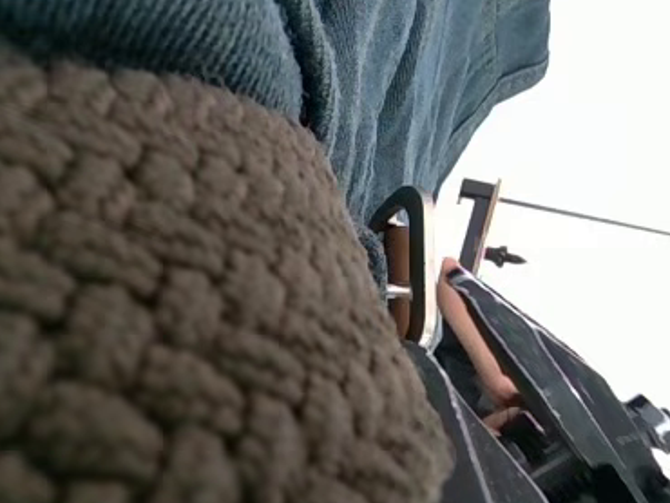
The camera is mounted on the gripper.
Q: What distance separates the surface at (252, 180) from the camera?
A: 62 millimeters
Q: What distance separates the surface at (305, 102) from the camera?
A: 93 millimeters
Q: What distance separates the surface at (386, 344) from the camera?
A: 65 millimeters
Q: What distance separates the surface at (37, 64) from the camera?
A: 57 millimeters
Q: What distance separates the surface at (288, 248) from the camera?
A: 60 millimeters
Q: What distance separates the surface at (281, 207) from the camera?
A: 62 millimeters
